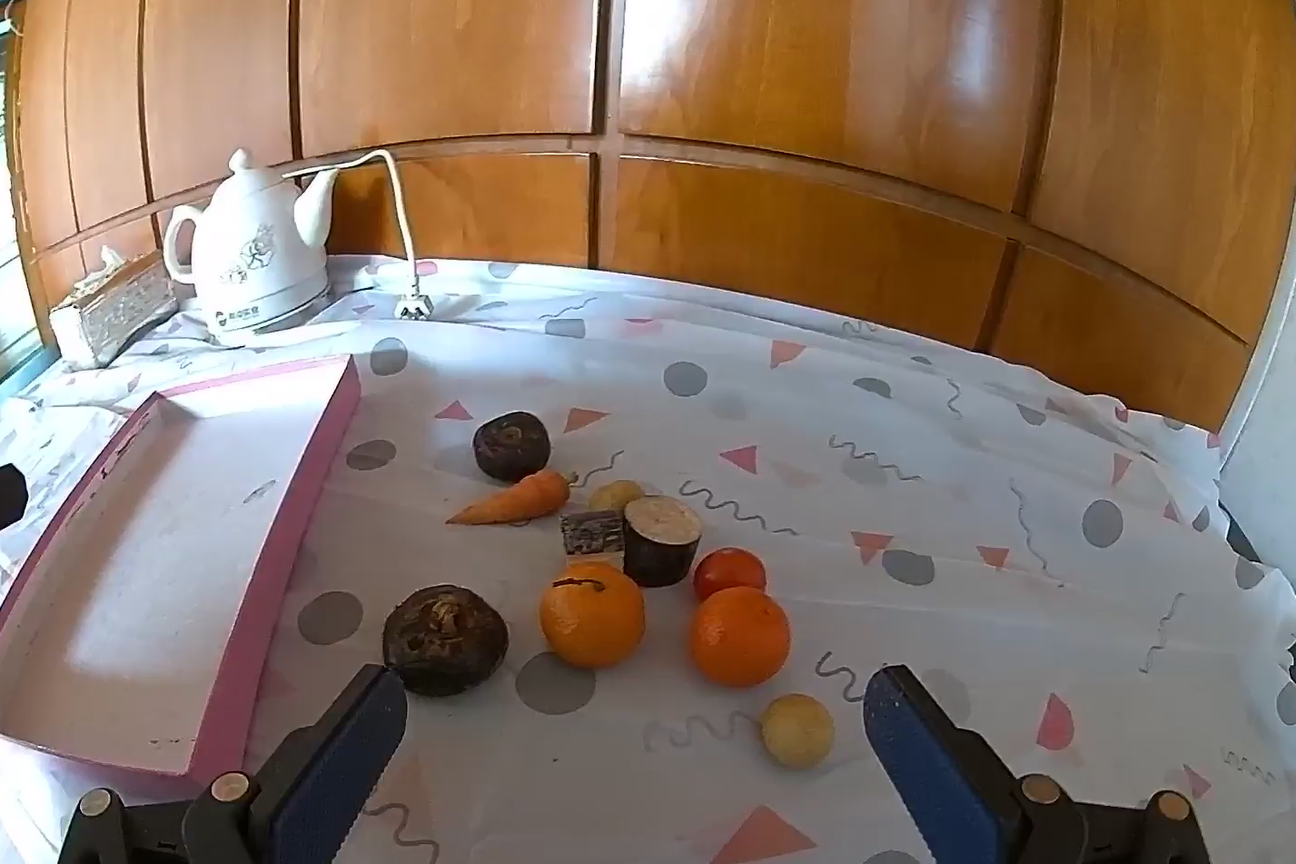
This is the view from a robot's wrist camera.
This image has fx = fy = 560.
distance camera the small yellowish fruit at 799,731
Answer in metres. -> Approximately 0.177 m
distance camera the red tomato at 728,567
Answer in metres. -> Approximately 0.234 m
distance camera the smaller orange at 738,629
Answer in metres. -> Approximately 0.199 m
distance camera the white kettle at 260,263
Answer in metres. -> Approximately 0.409 m
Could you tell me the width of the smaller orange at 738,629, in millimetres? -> Approximately 37 mm
